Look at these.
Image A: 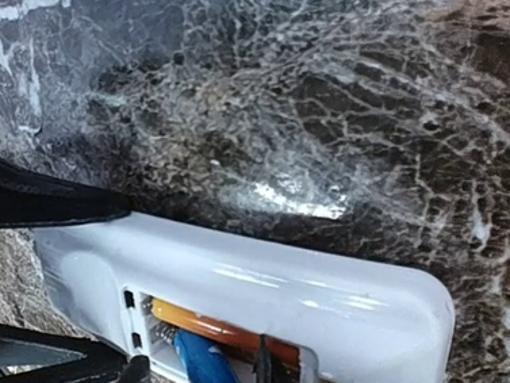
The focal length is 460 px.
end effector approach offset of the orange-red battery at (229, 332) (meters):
0.008
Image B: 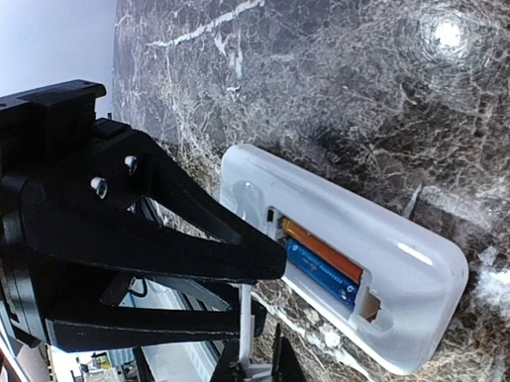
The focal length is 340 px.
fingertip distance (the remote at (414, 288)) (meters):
0.049
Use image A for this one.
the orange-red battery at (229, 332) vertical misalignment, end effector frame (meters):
up: 0.005
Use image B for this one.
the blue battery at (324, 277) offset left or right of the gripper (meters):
right: 0.023
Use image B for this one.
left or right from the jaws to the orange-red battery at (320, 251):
right
